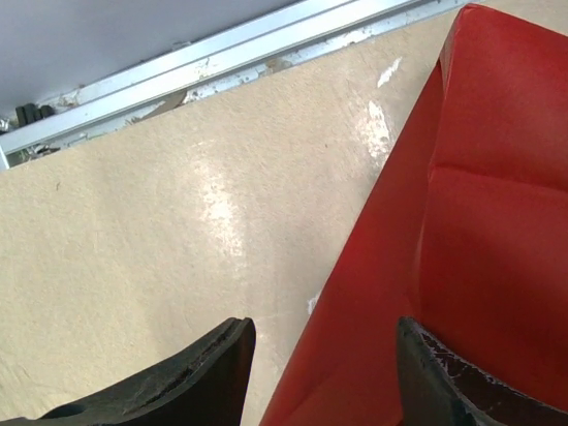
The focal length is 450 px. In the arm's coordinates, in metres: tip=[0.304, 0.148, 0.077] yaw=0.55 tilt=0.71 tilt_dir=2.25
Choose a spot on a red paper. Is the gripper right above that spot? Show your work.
Red paper: pixel (565, 233)
Going straight down, the gripper lands at: (333, 304)
Gap right in the picture ≈ 0.086 m
Gap up in the picture ≈ 0.029 m
Picture right, in the arm's axes = (cos(yaw), sin(yaw)) = (cos(0.55), sin(0.55)) = (0.853, 0.523)
Picture up, in the arm's axes = (-sin(yaw), cos(yaw)) = (-0.523, 0.853)
Move = gap right × picture right + gap up × picture up = 0.086 × (0.853, 0.523) + 0.029 × (-0.523, 0.853) = (0.058, 0.070) m
Goal = tip + move = (0.304, 0.148) + (0.058, 0.070) = (0.362, 0.218) m
Distance to move = √(0.058² + 0.070²) = 0.091 m
Lined up (within 0.02 m)? 0.091 ≥ 0.02, so no
